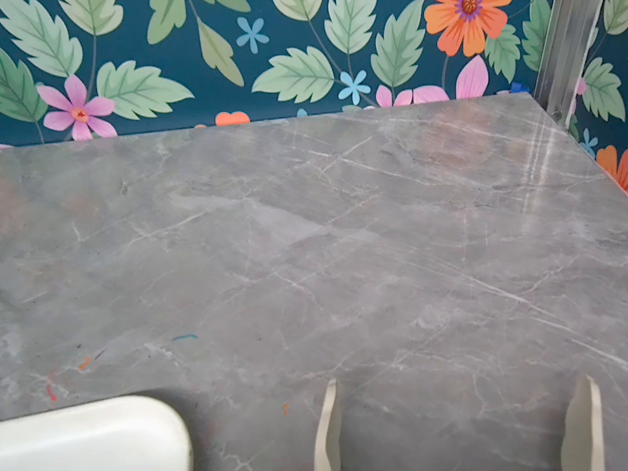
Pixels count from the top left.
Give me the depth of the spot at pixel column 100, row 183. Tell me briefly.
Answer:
About 0.384 meters from the camera.
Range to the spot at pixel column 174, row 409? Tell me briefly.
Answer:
Looks like 0.223 meters.
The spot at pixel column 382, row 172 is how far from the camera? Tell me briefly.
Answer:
Roughly 0.353 meters.
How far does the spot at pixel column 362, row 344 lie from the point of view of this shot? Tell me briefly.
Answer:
That's 0.234 meters.
